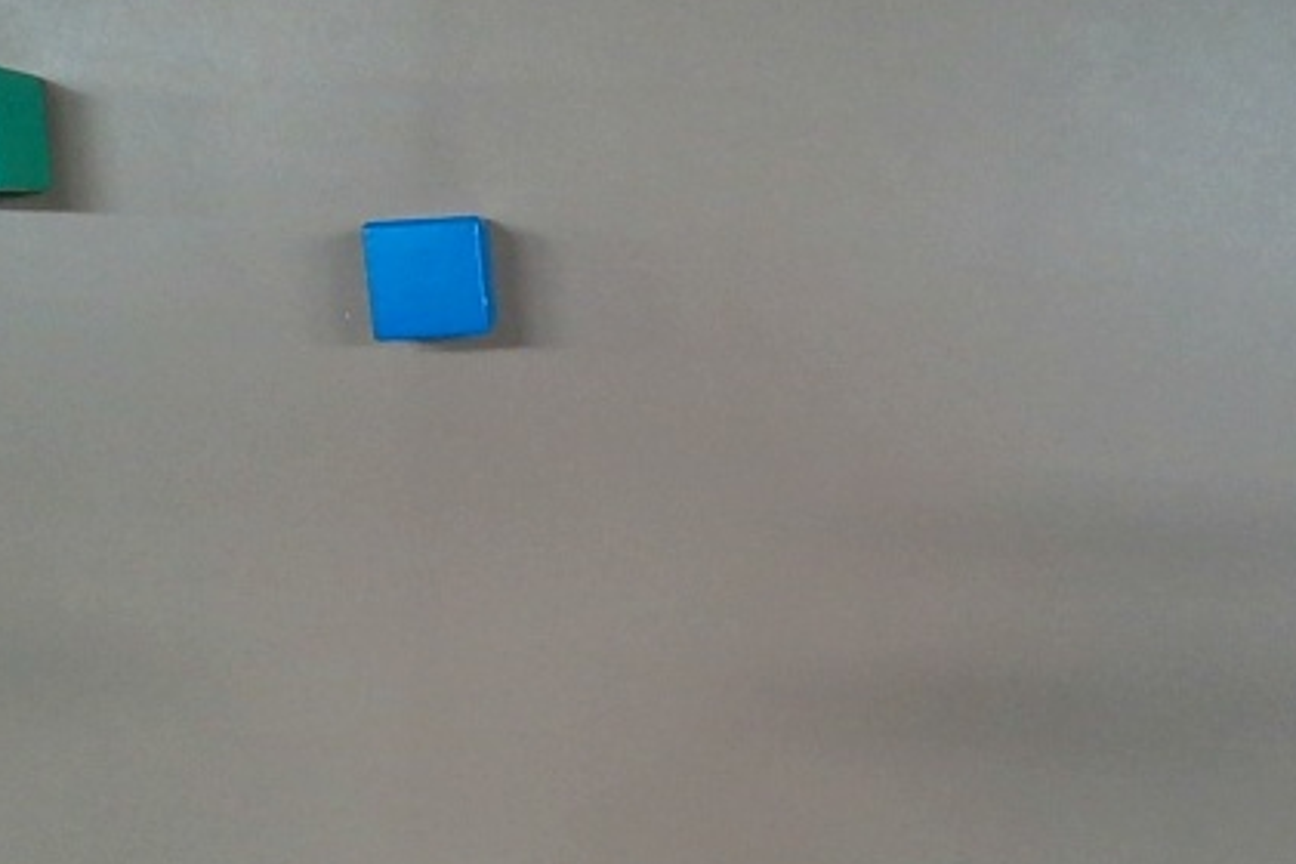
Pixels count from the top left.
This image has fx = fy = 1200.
Am I right that the blue block @ column 430, row 288 is wider than 8 cm? Format: JSON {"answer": false}
Give me the range from the camera to the blue block @ column 430, row 288. [cm] Format: JSON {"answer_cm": 51.6}
